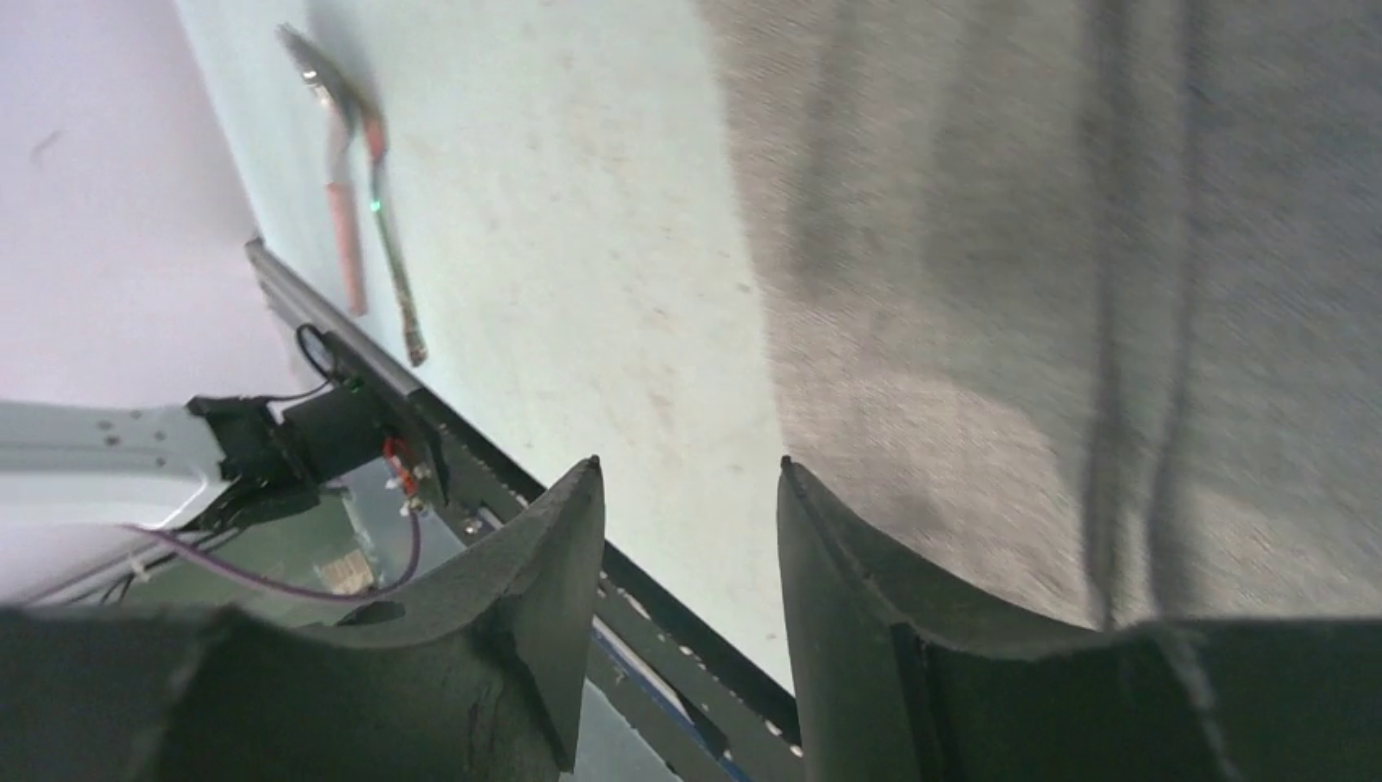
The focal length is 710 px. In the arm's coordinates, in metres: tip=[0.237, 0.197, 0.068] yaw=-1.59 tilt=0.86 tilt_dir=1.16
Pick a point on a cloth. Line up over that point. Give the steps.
Cloth: at (1063, 180)
Going straight down, the gripper lands at: (858, 369)
Error right in the picture ≈ 0.036 m
Error up in the picture ≈ 0.059 m
Picture right, in the arm's axes = (cos(yaw), sin(yaw)) = (cos(-1.59), sin(-1.59)) = (-0.019, -1.000)
Picture up, in the arm's axes = (-sin(yaw), cos(yaw)) = (1.000, -0.019)
Move = error right × picture right + error up × picture up = 0.036 × (-0.019, -1.000) + 0.059 × (1.000, -0.019) = (0.058, -0.037) m
Target = tip + move = (0.237, 0.197) + (0.058, -0.037) = (0.295, 0.160) m
Distance to move = √(0.058² + (-0.037)²) = 0.069 m
Lined up before the move (within 0.02 m)? 0.069 ≥ 0.02, so no
